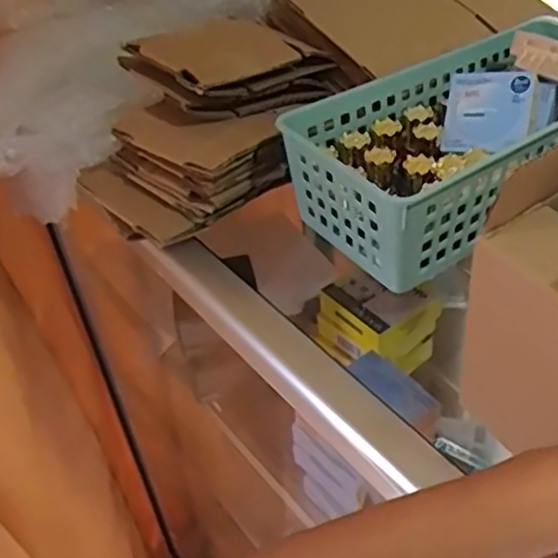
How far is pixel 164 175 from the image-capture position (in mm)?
519

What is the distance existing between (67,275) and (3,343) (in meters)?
0.101

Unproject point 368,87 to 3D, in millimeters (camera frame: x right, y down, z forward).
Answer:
(68, -143, 507)

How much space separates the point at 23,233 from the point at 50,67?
23.0 cm

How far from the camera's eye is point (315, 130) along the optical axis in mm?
494

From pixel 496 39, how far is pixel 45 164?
0.384 meters

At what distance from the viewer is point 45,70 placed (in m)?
0.571

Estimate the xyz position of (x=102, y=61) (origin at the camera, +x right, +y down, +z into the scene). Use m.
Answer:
(-0.139, -0.176, 0.573)

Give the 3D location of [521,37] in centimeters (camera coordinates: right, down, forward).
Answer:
(19.3, -19.2, 52.2)

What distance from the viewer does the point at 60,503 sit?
0.945 m

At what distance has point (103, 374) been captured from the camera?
0.979 meters

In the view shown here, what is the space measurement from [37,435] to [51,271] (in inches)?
8.48

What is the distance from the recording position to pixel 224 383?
64.9 cm

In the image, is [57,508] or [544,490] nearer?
[544,490]

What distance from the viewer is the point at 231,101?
0.518m

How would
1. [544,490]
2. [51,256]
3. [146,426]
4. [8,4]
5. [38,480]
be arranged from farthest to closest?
[146,426], [38,480], [51,256], [8,4], [544,490]

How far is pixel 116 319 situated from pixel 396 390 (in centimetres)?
47.4

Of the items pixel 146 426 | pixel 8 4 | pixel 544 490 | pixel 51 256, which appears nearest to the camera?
pixel 544 490

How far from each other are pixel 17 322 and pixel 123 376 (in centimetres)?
22.1

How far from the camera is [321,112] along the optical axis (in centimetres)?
49.4

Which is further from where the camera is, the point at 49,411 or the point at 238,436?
the point at 49,411

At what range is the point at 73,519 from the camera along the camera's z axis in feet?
3.148

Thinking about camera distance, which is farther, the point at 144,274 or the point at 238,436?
the point at 144,274
